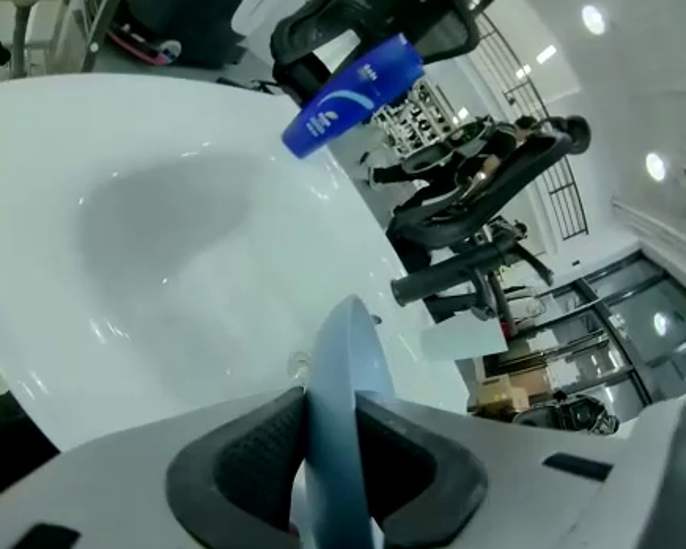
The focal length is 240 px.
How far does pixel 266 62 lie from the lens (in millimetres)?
1346

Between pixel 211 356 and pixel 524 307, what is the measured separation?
523.3cm

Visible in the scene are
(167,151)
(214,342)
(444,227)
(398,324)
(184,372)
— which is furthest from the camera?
(444,227)

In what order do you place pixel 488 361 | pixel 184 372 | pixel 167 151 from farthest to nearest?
pixel 488 361 → pixel 184 372 → pixel 167 151

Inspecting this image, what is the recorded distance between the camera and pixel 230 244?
10.46 inches

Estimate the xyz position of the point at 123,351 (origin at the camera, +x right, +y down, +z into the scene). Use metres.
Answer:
(-0.199, 0.071, 0.159)

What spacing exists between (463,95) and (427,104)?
792 mm

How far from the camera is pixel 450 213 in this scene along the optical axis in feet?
2.660

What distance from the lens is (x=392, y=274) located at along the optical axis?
0.371 meters

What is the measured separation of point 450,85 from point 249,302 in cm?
589.2

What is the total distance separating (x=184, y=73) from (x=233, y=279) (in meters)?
1.223

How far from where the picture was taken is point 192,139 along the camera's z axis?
0.522 feet

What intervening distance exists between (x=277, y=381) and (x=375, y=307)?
0.163 m

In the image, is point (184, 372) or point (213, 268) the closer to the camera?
point (184, 372)

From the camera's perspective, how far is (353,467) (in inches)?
3.26

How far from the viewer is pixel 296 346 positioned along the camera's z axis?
1.021 feet

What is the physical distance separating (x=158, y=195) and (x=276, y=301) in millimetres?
193

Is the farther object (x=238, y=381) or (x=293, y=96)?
(x=293, y=96)

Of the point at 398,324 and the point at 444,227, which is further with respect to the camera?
the point at 444,227

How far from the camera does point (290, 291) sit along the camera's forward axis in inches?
12.36

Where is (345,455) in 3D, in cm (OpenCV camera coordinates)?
(0.3, 7.7, 8.6)

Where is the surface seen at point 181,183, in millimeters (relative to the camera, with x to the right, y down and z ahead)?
(-128, -75, 159)

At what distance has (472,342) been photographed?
1.079ft
